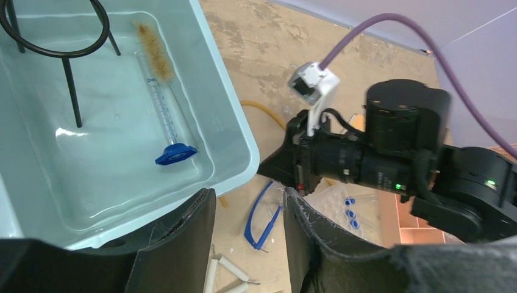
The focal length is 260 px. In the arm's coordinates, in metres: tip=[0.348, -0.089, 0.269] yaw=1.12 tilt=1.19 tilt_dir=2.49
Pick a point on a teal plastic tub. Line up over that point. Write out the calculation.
Teal plastic tub: at (86, 188)
Where the gripper would land: (174, 216)
Offset right in the image ≈ -0.108 m
Offset up in the image ≈ 0.029 m
Image right, in the arm's axes = (cos(yaw), sin(yaw)) = (cos(1.12), sin(1.12)) = (0.436, 0.900)
Image up, in the arm's axes = (-sin(yaw), cos(yaw)) = (-0.900, 0.436)
Move = offset right * image right + offset up * image up = -0.108 * (0.436, 0.900) + 0.029 * (-0.900, 0.436) = (-0.073, -0.085) m
Goal = tip + move = (0.348, -0.089) + (-0.073, -0.085) = (0.275, -0.174) m
Distance to move = sqrt((-0.073)^2 + (-0.085)^2) = 0.112 m
Lined up to begin with (within 0.02 m)? 0.112 >= 0.02, so no
